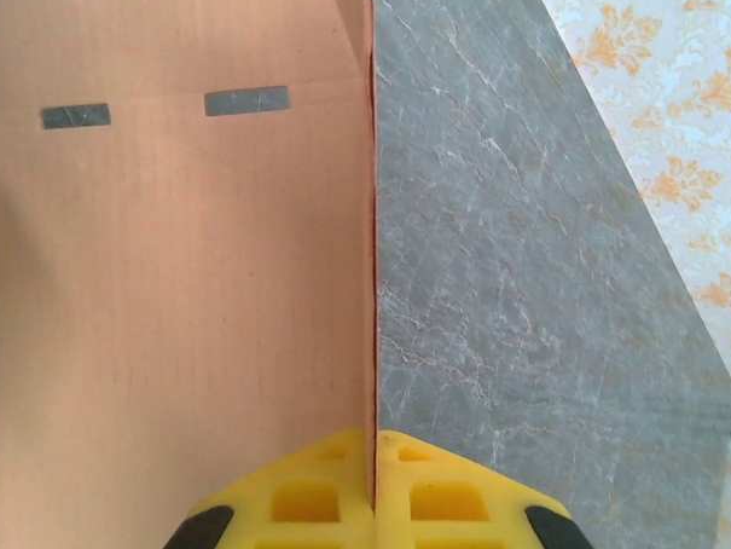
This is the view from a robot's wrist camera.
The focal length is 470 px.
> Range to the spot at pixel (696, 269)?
46.9 centimeters.
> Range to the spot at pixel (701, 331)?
50.2 centimeters.
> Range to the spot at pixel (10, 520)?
12.5 centimeters.
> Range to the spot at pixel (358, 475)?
7.2 centimeters.
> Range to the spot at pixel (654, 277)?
44.1 centimeters.
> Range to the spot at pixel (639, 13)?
34.5 centimeters.
